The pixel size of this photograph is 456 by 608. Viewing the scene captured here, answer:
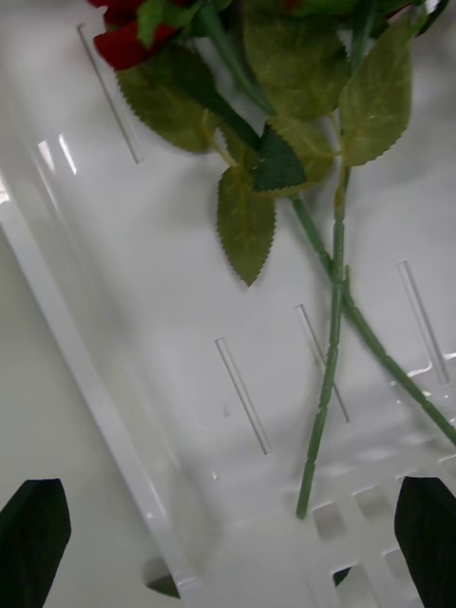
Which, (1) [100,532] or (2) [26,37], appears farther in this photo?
(1) [100,532]

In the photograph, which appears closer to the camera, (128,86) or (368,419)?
(128,86)

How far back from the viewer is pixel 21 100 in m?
0.19

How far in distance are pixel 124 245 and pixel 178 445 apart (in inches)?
4.59

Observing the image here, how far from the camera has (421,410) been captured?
0.21 meters

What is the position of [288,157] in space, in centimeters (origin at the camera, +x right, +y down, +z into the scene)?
(2.6, -6.0, 15.0)

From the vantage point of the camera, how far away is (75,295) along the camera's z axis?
0.19m

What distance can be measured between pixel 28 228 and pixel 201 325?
98 mm

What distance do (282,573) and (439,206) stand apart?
199mm

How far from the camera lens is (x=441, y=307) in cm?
20.2

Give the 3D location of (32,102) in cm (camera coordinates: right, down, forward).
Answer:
(-9.9, -10.6, 19.3)

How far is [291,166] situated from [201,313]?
0.297 ft

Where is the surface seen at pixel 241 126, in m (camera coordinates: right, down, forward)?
(0.008, -0.077, 0.160)

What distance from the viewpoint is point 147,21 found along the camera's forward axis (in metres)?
0.14

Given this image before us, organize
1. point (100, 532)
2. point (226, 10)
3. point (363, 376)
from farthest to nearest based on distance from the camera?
1. point (100, 532)
2. point (363, 376)
3. point (226, 10)

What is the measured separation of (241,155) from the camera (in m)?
0.18

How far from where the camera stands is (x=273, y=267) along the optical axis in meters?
0.20

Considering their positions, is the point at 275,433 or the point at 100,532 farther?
the point at 100,532

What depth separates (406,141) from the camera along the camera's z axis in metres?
0.19

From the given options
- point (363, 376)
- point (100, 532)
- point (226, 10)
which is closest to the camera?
point (226, 10)

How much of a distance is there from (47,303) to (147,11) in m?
0.13

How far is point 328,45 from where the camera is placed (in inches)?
6.57

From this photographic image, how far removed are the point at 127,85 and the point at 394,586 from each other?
255 millimetres
